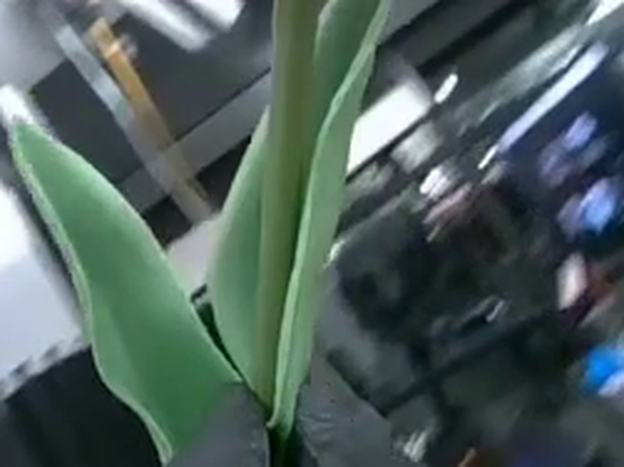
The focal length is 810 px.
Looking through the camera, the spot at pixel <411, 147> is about 362cm away.
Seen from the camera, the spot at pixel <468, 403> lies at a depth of 342cm.
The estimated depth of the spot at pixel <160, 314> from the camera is 12cm.
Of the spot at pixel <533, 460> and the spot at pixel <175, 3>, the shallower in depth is the spot at pixel <533, 460>.
